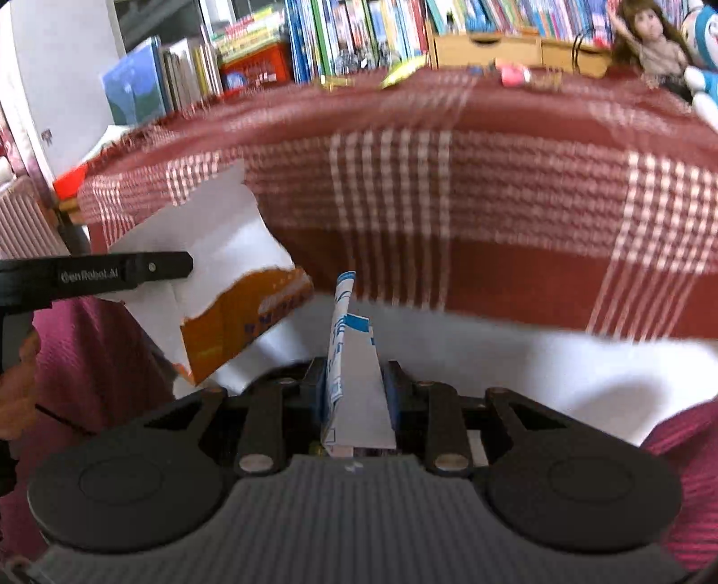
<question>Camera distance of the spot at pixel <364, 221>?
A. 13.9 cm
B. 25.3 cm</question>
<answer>B</answer>
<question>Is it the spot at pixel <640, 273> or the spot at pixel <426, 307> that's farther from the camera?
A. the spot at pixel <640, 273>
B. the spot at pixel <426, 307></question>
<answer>B</answer>
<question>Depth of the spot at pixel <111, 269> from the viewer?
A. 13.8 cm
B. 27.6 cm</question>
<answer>A</answer>
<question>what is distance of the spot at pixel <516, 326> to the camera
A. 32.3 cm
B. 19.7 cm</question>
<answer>A</answer>
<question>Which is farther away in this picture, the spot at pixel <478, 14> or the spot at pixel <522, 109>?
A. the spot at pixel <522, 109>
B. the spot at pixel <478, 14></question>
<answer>B</answer>
